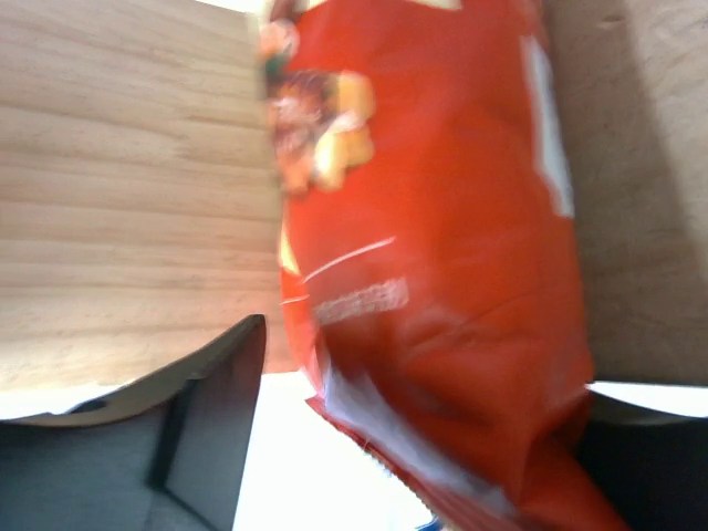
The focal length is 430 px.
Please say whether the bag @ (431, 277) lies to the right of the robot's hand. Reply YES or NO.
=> YES
